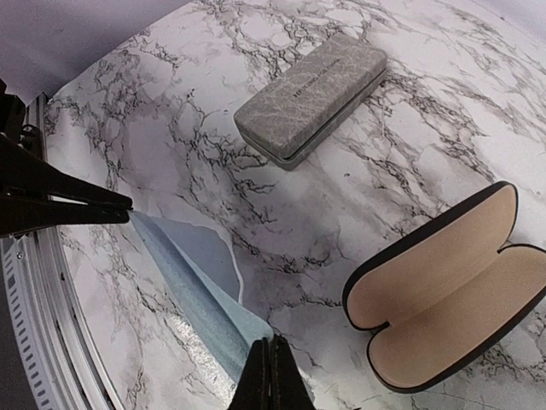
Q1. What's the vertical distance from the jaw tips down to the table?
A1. 11.7 cm.

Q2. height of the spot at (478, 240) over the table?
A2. 2.5 cm.

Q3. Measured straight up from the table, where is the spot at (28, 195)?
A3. 16.6 cm.

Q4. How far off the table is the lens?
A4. 22.2 cm.

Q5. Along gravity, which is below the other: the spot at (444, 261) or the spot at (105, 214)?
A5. The spot at (444, 261).

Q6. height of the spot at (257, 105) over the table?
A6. 3.6 cm.

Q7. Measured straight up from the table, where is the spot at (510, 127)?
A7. 0.0 cm.

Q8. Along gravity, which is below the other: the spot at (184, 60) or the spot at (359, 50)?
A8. The spot at (184, 60).

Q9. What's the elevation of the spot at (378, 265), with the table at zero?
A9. 5.4 cm.

